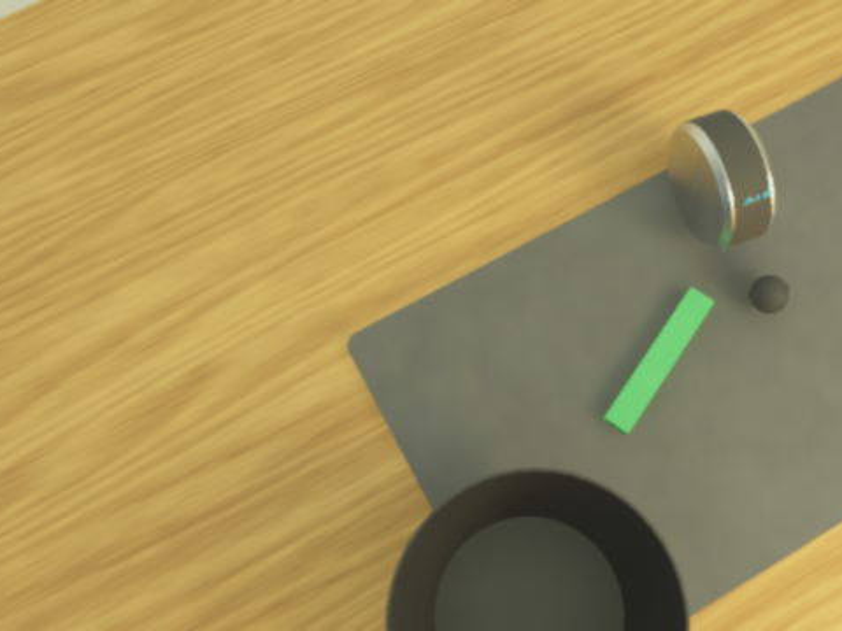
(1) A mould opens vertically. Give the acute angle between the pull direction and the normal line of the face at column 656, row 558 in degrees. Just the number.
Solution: 81
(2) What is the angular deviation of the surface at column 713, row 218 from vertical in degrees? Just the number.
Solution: 0
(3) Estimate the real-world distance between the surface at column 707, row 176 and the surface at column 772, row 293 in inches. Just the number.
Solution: 3.5
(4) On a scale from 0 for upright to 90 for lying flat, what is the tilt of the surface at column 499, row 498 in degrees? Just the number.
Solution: 16
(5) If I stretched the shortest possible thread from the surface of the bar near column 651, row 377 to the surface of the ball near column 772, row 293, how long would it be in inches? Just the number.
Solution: 0.9
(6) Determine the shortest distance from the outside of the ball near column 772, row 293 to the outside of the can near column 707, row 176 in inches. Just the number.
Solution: 1.0
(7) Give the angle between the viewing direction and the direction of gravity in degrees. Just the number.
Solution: 17
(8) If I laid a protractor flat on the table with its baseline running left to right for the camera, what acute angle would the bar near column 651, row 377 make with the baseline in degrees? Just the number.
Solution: 54
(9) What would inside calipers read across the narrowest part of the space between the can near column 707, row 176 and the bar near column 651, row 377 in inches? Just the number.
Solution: 1.1
